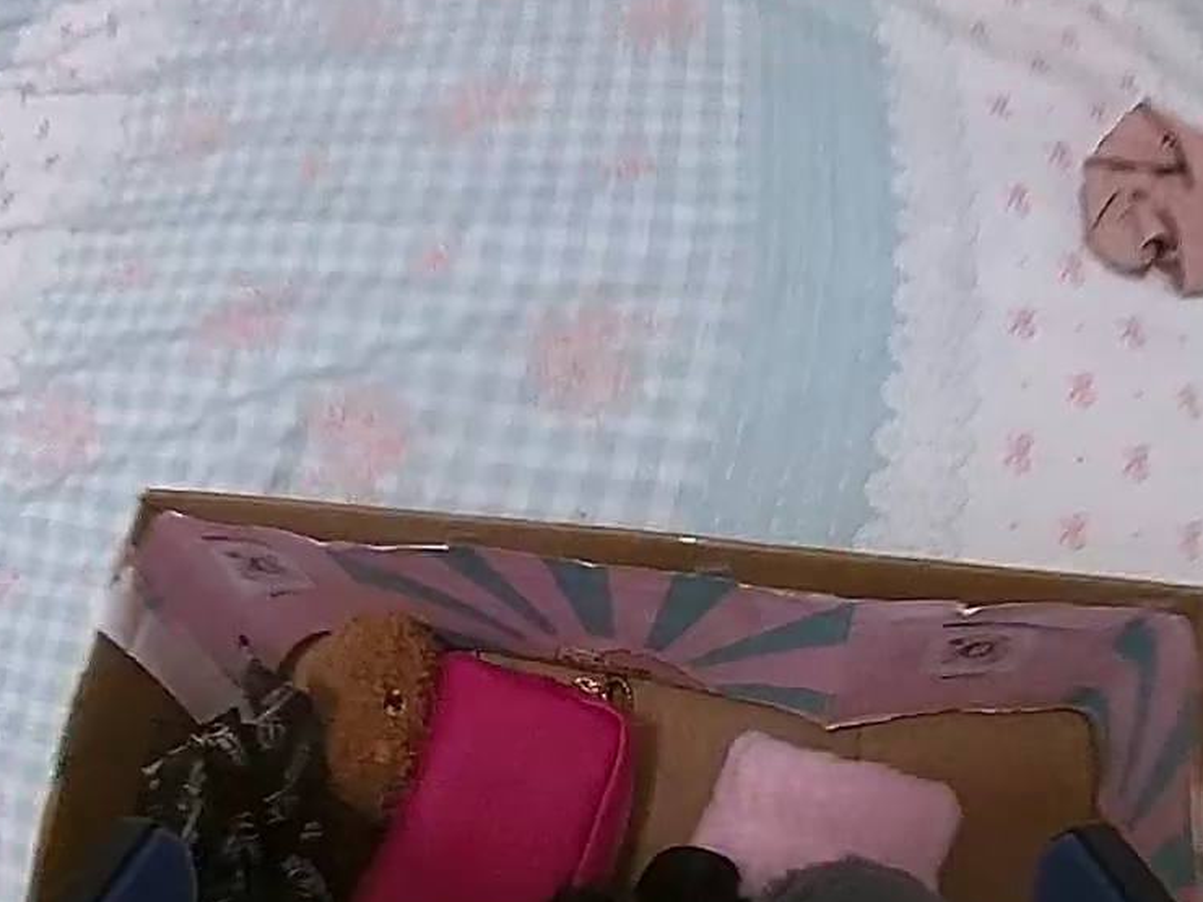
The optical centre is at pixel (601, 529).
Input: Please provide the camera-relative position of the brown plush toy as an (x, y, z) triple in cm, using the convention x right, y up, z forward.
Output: -7.3, -4.2, 30.4
